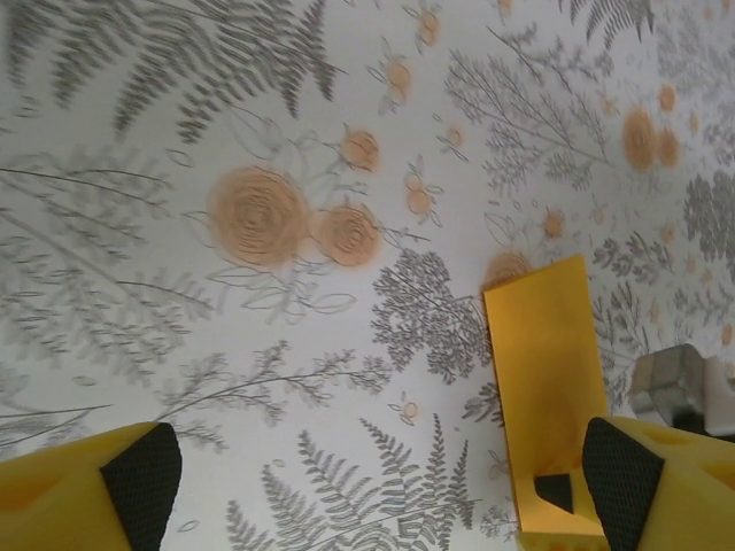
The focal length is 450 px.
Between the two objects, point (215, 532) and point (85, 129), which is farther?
point (215, 532)

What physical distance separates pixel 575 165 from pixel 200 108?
23.0 centimetres

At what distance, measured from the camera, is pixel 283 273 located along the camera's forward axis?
0.19m

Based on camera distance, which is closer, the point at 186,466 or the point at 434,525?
the point at 186,466

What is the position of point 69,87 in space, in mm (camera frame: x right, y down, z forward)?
(-100, -63, 147)

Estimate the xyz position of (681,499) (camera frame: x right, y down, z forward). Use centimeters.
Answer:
(4.6, 3.3, 6.5)

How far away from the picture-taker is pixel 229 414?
174 mm

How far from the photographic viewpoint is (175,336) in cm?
16.4

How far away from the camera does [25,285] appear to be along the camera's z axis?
5.56 inches

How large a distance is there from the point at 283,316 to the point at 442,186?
10.6cm

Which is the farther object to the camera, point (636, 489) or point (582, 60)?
point (582, 60)

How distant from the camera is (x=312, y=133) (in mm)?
192

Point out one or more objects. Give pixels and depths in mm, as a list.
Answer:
- paper (546, 390): 257 mm

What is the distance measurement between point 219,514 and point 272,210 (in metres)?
0.12

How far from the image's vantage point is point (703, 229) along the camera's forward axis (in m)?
0.38

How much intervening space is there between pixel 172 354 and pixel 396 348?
10.0 centimetres

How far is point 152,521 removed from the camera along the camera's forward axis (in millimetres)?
84

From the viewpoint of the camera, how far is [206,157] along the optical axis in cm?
16.9
